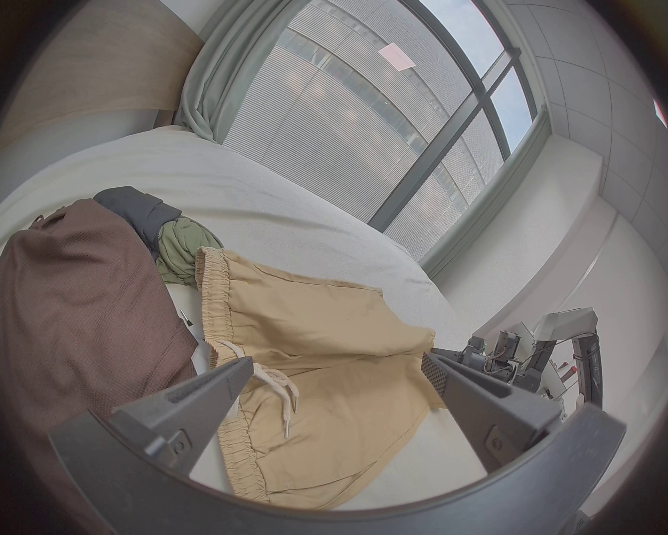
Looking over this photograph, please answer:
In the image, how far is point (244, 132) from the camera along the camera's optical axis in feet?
2.806

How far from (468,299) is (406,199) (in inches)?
50.49

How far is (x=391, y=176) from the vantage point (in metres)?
1.333

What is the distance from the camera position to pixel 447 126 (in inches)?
42.64

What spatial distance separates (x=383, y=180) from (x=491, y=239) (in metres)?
1.414

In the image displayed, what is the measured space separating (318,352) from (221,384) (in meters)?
0.149

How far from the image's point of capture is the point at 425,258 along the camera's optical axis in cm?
178.0

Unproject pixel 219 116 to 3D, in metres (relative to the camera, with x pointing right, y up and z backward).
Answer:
(-0.594, 0.780, -0.659)

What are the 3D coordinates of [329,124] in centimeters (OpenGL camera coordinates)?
(-2.7, 91.5, -97.1)

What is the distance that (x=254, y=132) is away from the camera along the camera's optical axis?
2.873 feet

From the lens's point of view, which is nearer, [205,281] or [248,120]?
[205,281]

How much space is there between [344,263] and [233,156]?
2.535 feet

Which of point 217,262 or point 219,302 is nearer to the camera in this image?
point 219,302

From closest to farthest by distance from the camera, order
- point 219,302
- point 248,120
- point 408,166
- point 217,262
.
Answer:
point 219,302
point 217,262
point 248,120
point 408,166

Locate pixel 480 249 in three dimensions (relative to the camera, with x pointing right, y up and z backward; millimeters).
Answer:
(1635, 207, -1666)

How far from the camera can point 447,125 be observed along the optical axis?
1084 millimetres

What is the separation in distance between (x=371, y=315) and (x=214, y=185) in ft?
1.788

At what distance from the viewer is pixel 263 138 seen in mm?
917

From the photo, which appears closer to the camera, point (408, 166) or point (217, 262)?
point (217, 262)

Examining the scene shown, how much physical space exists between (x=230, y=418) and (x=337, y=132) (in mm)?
1367

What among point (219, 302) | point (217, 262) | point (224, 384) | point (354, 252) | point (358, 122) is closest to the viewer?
point (224, 384)

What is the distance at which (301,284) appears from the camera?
352 mm

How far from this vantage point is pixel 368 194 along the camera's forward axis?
4.588 feet
